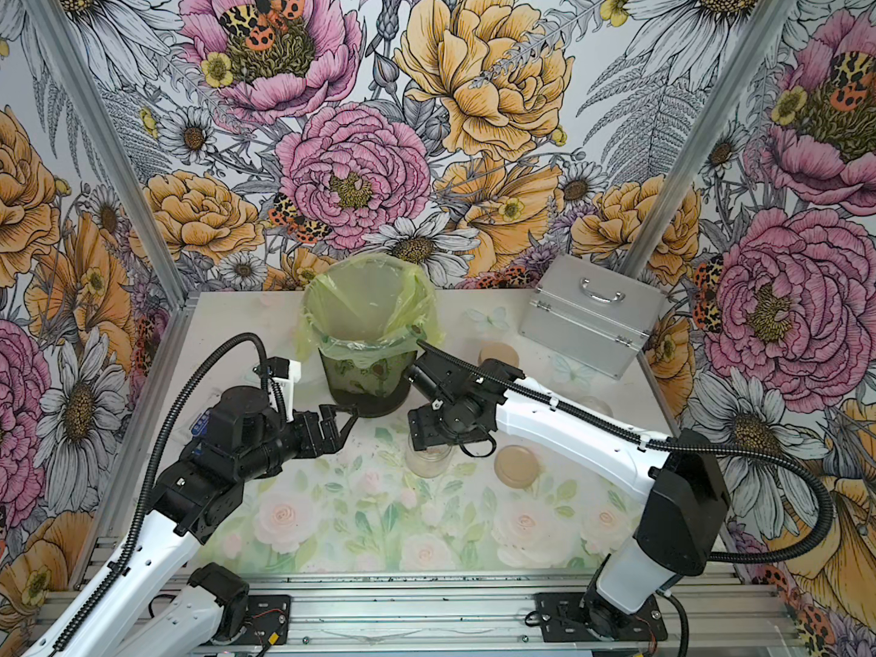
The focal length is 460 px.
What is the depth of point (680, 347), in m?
1.029
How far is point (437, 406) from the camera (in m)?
0.757
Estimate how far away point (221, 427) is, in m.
0.526
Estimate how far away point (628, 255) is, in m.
1.183
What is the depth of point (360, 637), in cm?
74.0
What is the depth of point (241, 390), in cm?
56.8
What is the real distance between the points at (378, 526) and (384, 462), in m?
0.127
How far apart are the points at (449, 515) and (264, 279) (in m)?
0.761
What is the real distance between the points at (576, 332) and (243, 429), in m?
0.770
